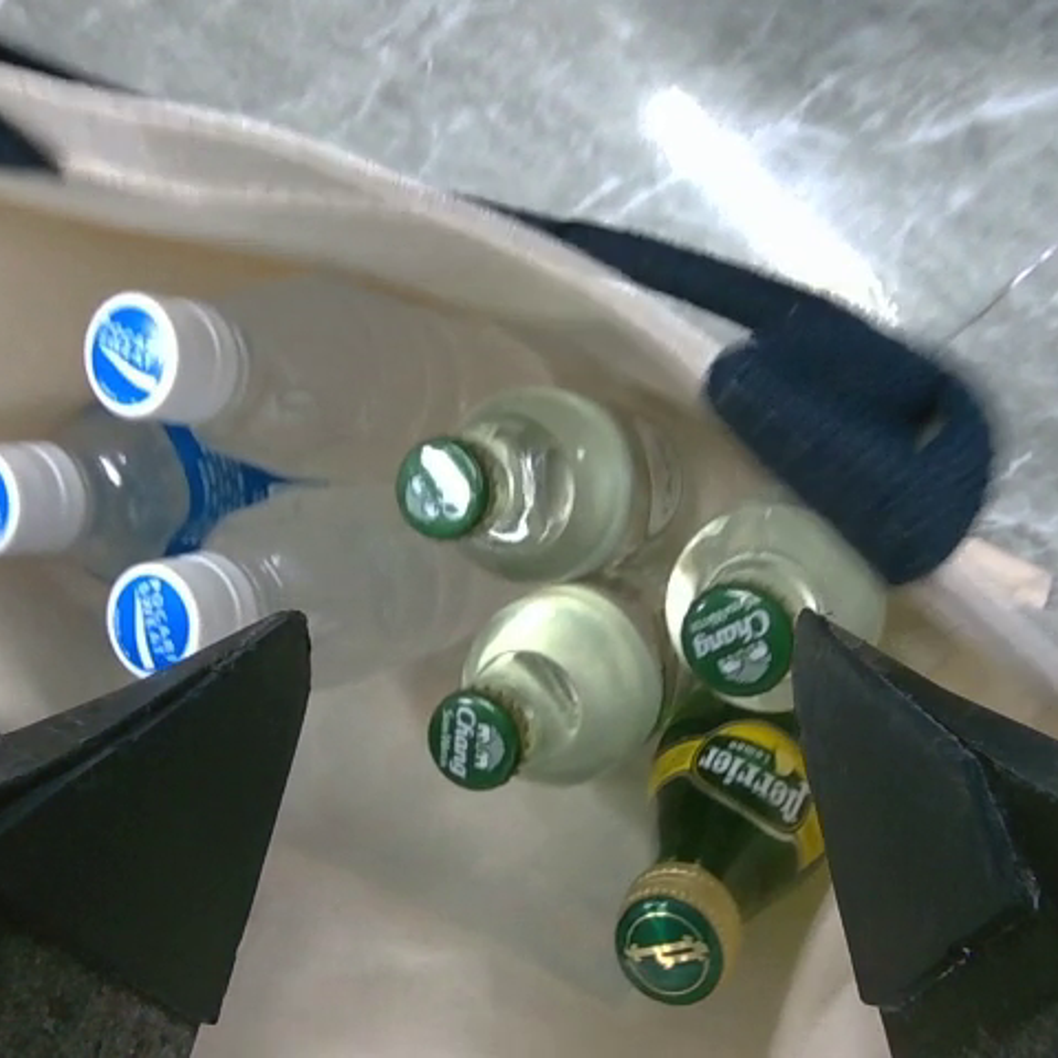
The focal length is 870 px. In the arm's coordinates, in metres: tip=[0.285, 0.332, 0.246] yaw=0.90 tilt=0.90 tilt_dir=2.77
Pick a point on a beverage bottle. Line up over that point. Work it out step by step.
Beverage bottle: pixel (552, 486)
Going straight down, the gripper lands at: (683, 580)
Offset right in the image: about -0.041 m
Offset up in the image: about 0.026 m
Image right, in the arm's axes = (cos(yaw), sin(yaw)) = (cos(0.90), sin(0.90)) = (0.622, 0.783)
Image up, in the arm's axes = (-sin(yaw), cos(yaw)) = (-0.783, 0.622)
Move = offset right * image right + offset up * image up = -0.041 * (0.622, 0.783) + 0.026 * (-0.783, 0.622) = (-0.046, -0.016) m
Target = tip + move = (0.285, 0.332) + (-0.046, -0.016) = (0.239, 0.316) m
Length of the move = sqrt((-0.046)^2 + (-0.016)^2) = 0.049 m
Lined up before the move (within 0.02 m)? 0.049 >= 0.02, so no
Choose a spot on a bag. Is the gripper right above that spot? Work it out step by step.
Bag: pixel (203, 199)
Going straight down, the gripper lands at: (683, 580)
Offset right in the image: about -0.073 m
Offset up in the image: about 0.082 m
Image right, in the arm's axes = (cos(yaw), sin(yaw)) = (cos(0.90), sin(0.90)) = (0.622, 0.783)
Image up, in the arm's axes = (-sin(yaw), cos(yaw)) = (-0.783, 0.622)
Move = offset right * image right + offset up * image up = -0.073 * (0.622, 0.783) + 0.082 * (-0.783, 0.622) = (-0.110, -0.006) m
Target = tip + move = (0.285, 0.332) + (-0.110, -0.006) = (0.175, 0.326) m
Length of the move = sqrt((-0.110)^2 + (-0.006)^2) = 0.110 m
Lined up (within 0.02 m)? 0.110 >= 0.02, so no
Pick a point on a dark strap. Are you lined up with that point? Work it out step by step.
Dark strap: pixel (880, 439)
Going straight down, the gripper lands at: (683, 580)
Offset right in the image: about 0.055 m
Offset up in the image: about 0.031 m
Image right, in the arm's axes = (cos(yaw), sin(yaw)) = (cos(0.90), sin(0.90)) = (0.622, 0.783)
Image up, in the arm's axes = (-sin(yaw), cos(yaw)) = (-0.783, 0.622)
Move = offset right * image right + offset up * image up = 0.055 * (0.622, 0.783) + 0.031 * (-0.783, 0.622) = (0.010, 0.062) m
Target = tip + move = (0.285, 0.332) + (0.010, 0.062) = (0.295, 0.394) m
Length of the move = sqrt(0.010^2 + 0.062^2) = 0.063 m
Lined up (within 0.02 m)? 0.063 >= 0.02, so no
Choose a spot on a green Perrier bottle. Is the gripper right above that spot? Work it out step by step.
Green Perrier bottle: pixel (739, 825)
Going straight down, the gripper lands at: (683, 580)
Offset right in the image: about 0.016 m
Offset up in the image: about -0.065 m
Image right, in the arm's axes = (cos(yaw), sin(yaw)) = (cos(0.90), sin(0.90)) = (0.622, 0.783)
Image up, in the arm's axes = (-sin(yaw), cos(yaw)) = (-0.783, 0.622)
Move = offset right * image right + offset up * image up = 0.016 * (0.622, 0.783) + (-0.065) * (-0.783, 0.622) = (0.061, -0.028) m
Target = tip + move = (0.285, 0.332) + (0.061, -0.028) = (0.346, 0.304) m
Length of the move = sqrt(0.061^2 + (-0.028)^2) = 0.067 m
Lined up (within 0.02 m)? 0.067 >= 0.02, so no
